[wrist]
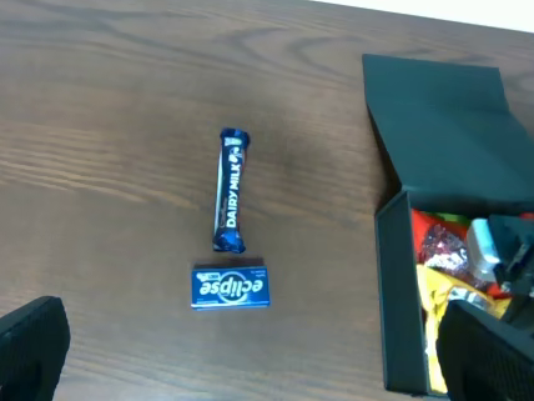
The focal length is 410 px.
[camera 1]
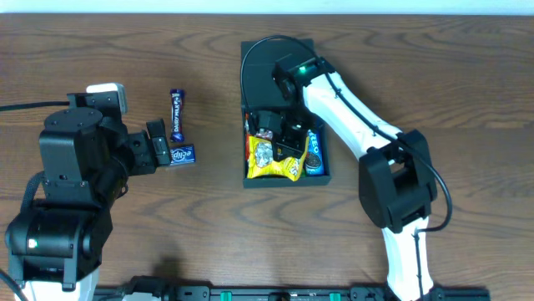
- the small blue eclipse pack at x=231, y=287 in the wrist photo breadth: 4 cm
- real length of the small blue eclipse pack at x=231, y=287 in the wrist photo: 8 cm
